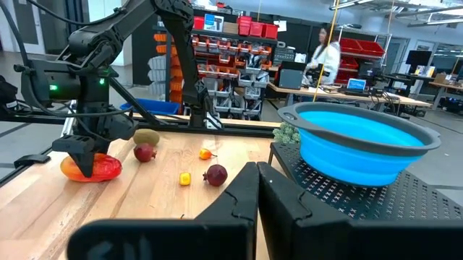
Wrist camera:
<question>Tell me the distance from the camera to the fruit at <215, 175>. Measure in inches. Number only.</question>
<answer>20.4</answer>
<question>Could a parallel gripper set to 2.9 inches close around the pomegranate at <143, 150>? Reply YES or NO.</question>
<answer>YES.</answer>
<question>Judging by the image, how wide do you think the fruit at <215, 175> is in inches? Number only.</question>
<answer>1.8</answer>
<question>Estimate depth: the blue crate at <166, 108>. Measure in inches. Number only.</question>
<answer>100.8</answer>
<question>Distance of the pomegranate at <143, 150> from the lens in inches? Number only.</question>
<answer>22.9</answer>
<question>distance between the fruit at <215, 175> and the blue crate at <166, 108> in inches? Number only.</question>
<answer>86.0</answer>
